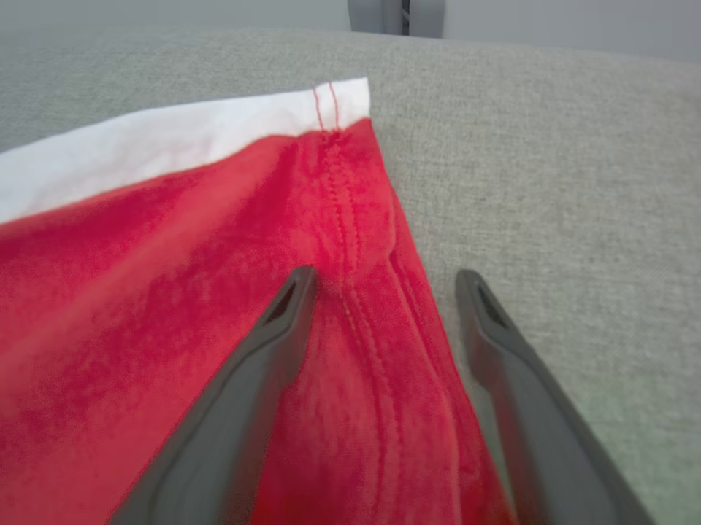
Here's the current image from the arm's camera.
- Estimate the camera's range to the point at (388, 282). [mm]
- 94 mm
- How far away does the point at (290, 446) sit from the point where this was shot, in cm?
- 8.0 cm
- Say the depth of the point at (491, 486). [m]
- 0.072 m
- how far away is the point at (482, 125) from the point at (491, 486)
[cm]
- 11.4 cm
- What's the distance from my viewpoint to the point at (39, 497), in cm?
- 8.2 cm
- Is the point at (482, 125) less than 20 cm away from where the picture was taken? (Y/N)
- Y
